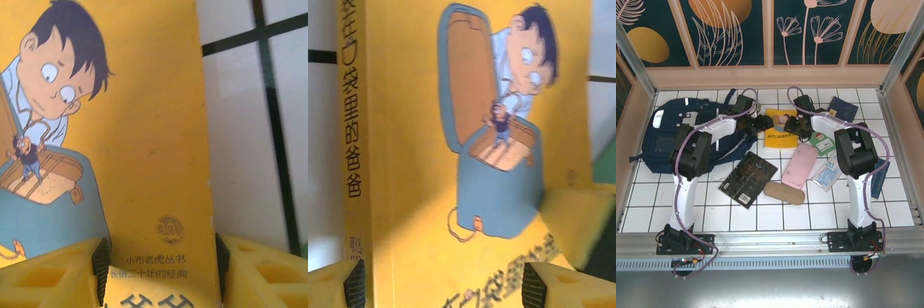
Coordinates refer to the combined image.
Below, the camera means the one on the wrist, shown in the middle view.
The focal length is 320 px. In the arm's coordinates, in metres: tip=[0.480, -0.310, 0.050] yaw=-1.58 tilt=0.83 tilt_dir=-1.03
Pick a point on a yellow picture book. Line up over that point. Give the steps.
Yellow picture book: at (418, 124)
Going straight down, the gripper lands at: (409, 260)
Error right in the image ≈ 0.005 m
Error up in the image ≈ 0.045 m
Image right, in the arm's axes = (cos(yaw), sin(yaw)) = (cos(-1.58), sin(-1.58)) = (-0.009, -1.000)
Image up, in the arm's axes = (-sin(yaw), cos(yaw)) = (1.000, -0.009)
Move = error right × image right + error up × image up = 0.005 × (-0.009, -1.000) + 0.045 × (1.000, -0.009) = (0.045, -0.005) m
Target = tip + move = (0.480, -0.310) + (0.045, -0.005) = (0.525, -0.315) m
Distance to move = √(0.045² + (-0.005)²) = 0.045 m
Lined up before moving (within 0.02 m)? 0.045 ≥ 0.02, so no
